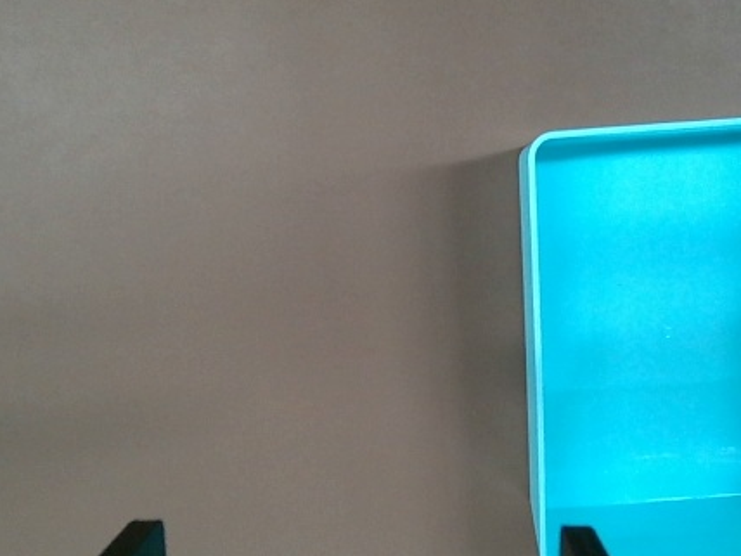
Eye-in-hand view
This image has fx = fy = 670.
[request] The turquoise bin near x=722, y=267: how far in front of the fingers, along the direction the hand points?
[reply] Estimated 356 millimeters.
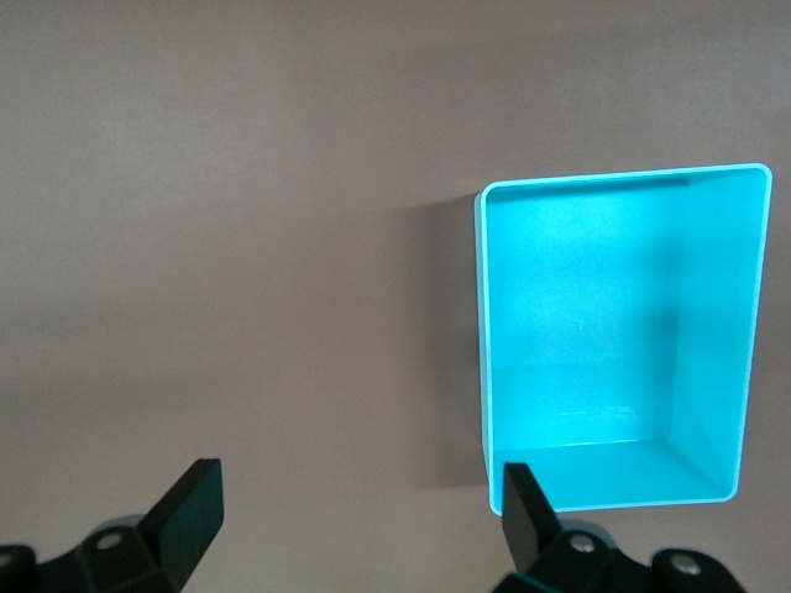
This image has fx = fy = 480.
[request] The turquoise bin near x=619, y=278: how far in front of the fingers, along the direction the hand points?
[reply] Estimated 356 millimeters.
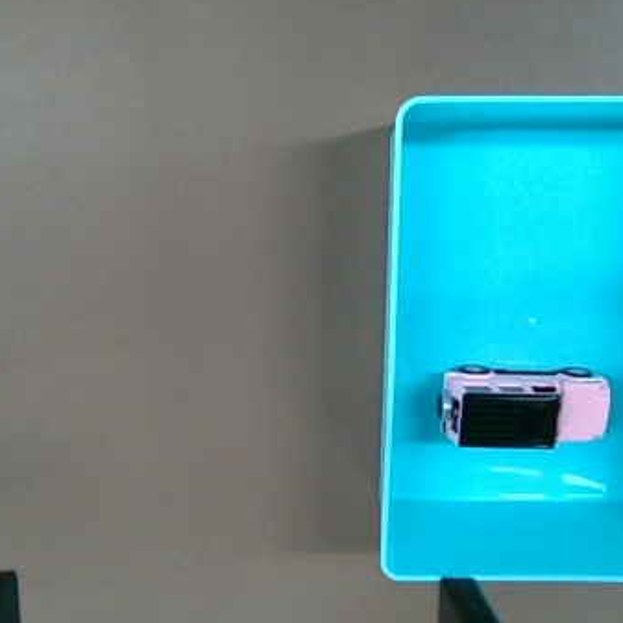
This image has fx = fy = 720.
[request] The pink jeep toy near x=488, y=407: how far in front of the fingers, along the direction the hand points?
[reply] Estimated 346 millimeters.
